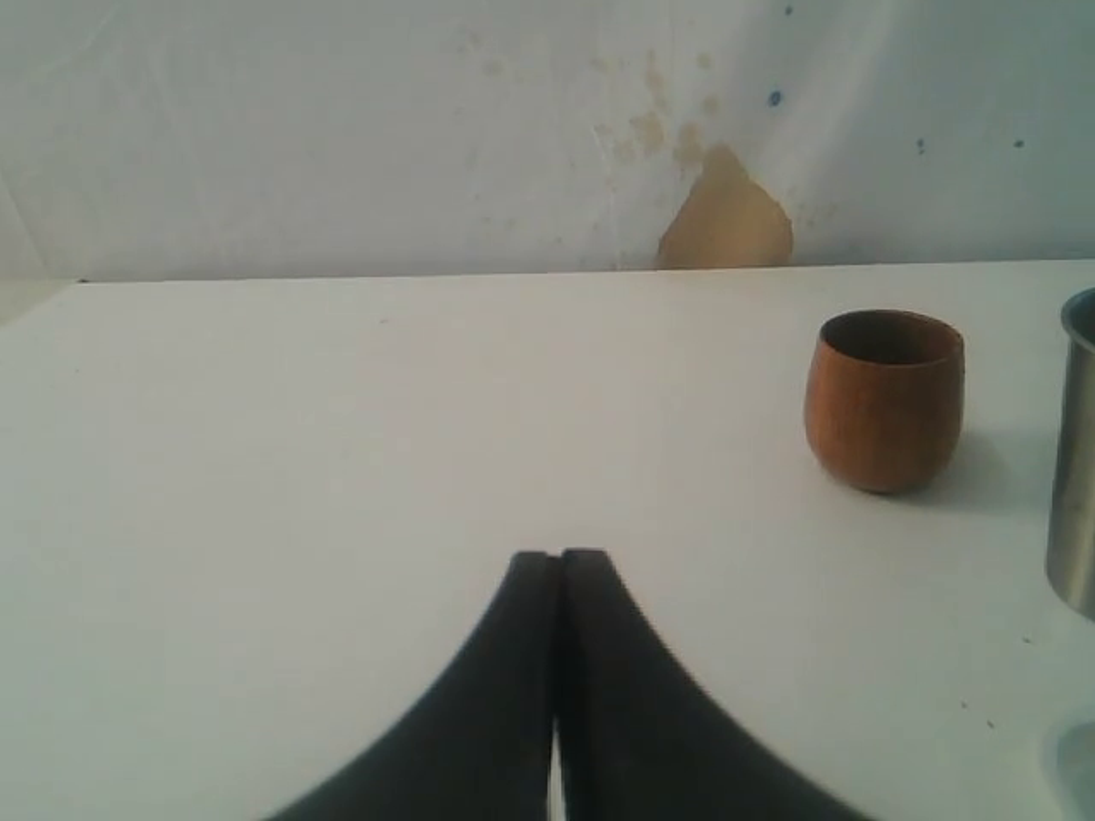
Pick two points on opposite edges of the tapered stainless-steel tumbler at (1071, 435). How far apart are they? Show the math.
Actual size ~ 12.7 cm
Edges: (1071, 298), (1071, 606)
Size in the image = 606 - 298 = 308 px
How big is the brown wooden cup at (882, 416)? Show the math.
Actual size ~ 9.4 cm
Edges: (874, 492), (894, 311)
Size in the image = sqrt((894 - 874)**2 + (492 - 311)**2) = 182 px
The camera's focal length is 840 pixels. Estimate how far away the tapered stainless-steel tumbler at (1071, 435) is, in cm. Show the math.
Distance = focal length * actual size / size in the image = 840 * 12.7 / 308 = 34.6 cm
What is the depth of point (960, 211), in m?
0.68
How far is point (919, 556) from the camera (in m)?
0.39
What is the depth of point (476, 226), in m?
0.75
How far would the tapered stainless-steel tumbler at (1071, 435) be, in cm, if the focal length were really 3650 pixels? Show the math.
Distance = focal length * actual size / size in the image = 3650 * 12.7 / 308 = 150.5 cm
